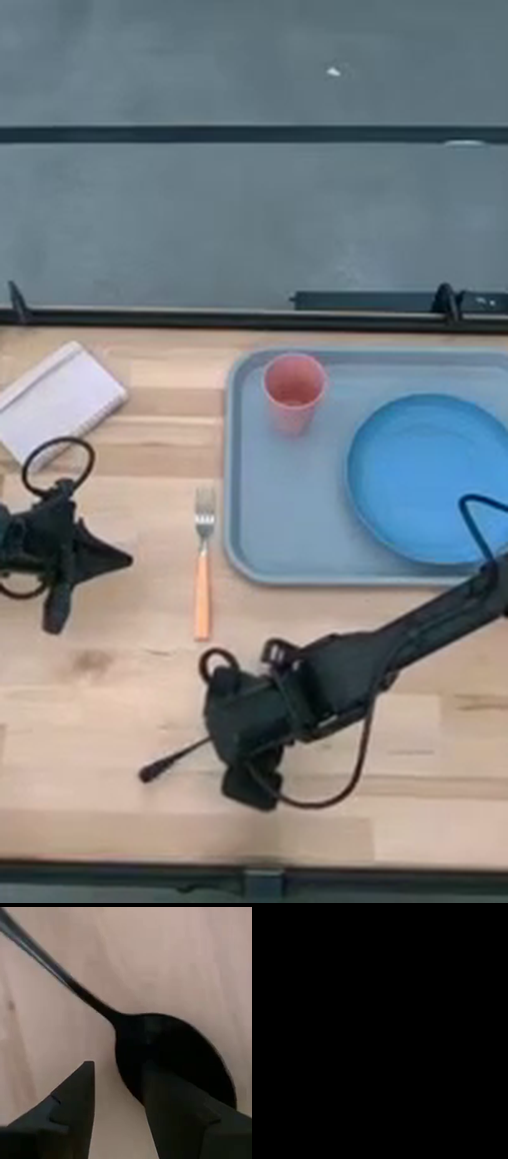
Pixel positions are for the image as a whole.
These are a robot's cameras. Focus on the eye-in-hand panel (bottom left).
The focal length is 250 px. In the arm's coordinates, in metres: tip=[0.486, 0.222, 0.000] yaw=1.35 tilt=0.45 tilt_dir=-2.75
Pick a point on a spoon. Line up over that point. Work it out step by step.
Spoon: at (166, 1055)
Spot straight below the gripper: (120, 1071)
Offset right in the image ≈ 0.020 m
Offset up in the image ≈ 0.009 m
Image right, in the arm's axes = (cos(yaw), sin(yaw)) = (cos(1.35), sin(1.35)) = (0.219, 0.976)
Image up, in the arm's axes = (-sin(yaw), cos(yaw)) = (-0.976, 0.219)
Move = offset right × image right + offset up × image up = 0.020 × (0.219, 0.976) + 0.009 × (-0.976, 0.219) = (-0.004, 0.021) m
Target = tip + move = (0.486, 0.222) + (-0.004, 0.021) = (0.482, 0.243) m
Distance to move = √((-0.004)² + 0.021²) = 0.021 m
Lined up before moving (within 0.02 m)? 0.021 ≥ 0.02, so no
